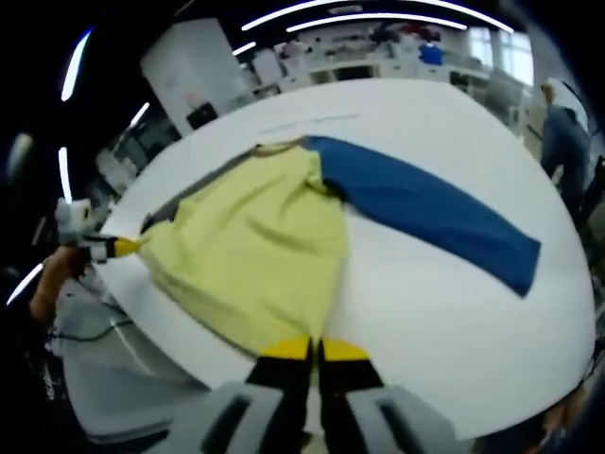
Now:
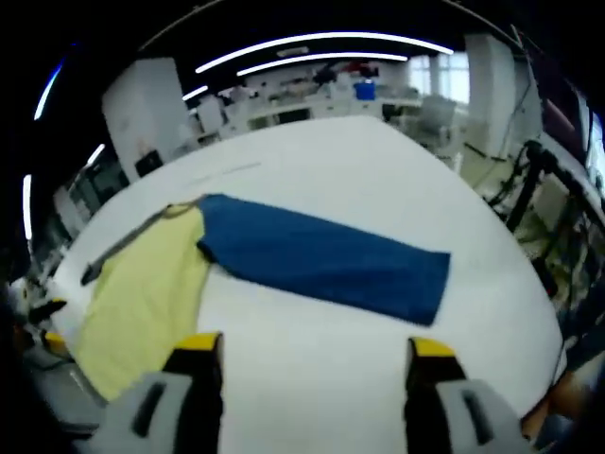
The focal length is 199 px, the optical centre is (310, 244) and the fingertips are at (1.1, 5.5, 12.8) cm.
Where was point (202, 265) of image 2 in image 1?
[333, 201]
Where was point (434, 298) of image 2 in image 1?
[527, 274]
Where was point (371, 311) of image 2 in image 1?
[484, 270]
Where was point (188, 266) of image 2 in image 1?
[311, 201]
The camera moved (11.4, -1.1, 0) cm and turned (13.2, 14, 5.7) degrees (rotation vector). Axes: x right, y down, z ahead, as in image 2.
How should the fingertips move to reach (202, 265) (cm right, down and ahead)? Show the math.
In image 1: (333, 201)
Lens distortion: too large to triangulate
Estimated depth ≈ 23.2 cm
Right of the camera ≈ -14.0 cm
Down from the camera ≈ 2.7 cm
From the fingertips = (right, down, depth) − fingertips = (-14.0, 2.7, 23.2) − (1.1, 5.5, 12.8) = (-15.1, -2.8, 10.4) cm
Between the fingers? no
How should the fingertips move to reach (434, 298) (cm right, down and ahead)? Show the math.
In image 1: (527, 274)
Lens distortion: too large to triangulate
Estimated depth ≈ 15.1 cm
Right of the camera ≈ 11.3 cm
Down from the camera ≈ 4.9 cm
From the fingertips = (right, down, depth) − fingertips = (11.3, 4.9, 15.1) − (1.1, 5.5, 12.8) = (10.2, -0.6, 2.3) cm
Between the fingers? no
